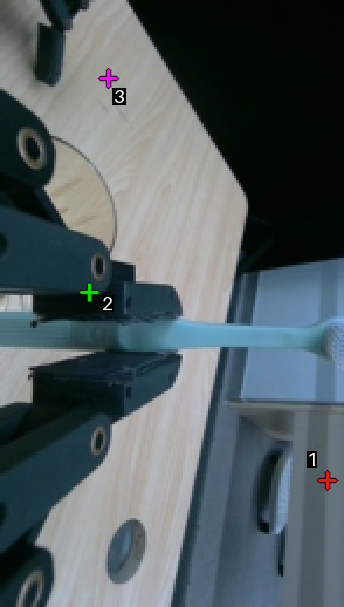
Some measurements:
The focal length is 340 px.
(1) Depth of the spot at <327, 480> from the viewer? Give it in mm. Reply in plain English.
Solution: I'd say 1201 mm.
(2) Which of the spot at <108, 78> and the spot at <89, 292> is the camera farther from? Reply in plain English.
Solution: Farther: the spot at <108, 78>
